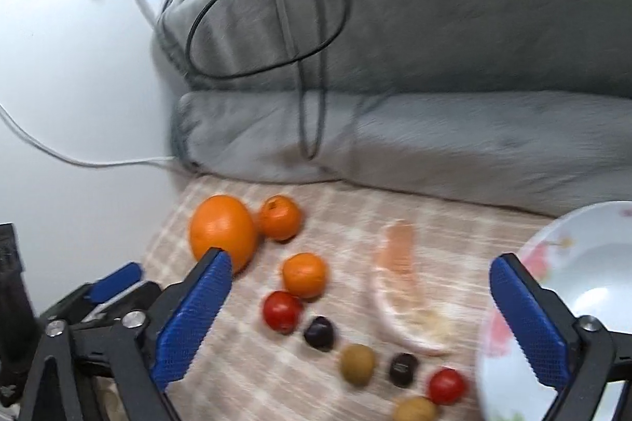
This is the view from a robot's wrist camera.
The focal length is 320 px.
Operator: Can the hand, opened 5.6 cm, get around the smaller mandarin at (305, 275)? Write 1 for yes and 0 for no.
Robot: 1
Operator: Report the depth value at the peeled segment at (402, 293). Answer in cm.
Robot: 19.4 cm
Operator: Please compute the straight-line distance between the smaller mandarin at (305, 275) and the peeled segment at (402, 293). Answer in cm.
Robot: 7.1 cm
